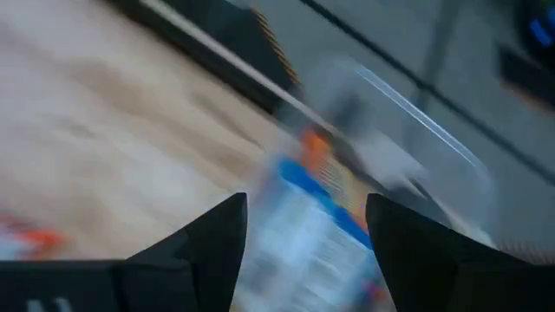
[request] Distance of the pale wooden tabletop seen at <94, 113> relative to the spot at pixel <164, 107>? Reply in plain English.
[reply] The segment joining the spot at pixel <164, 107> and the pale wooden tabletop seen at <94, 113> has a length of 6.4 cm.
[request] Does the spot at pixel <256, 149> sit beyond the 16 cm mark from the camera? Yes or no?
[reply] yes
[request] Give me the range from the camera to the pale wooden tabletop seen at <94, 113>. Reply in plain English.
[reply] The estimated depth of the pale wooden tabletop seen at <94, 113> from the camera is 27.2 cm.
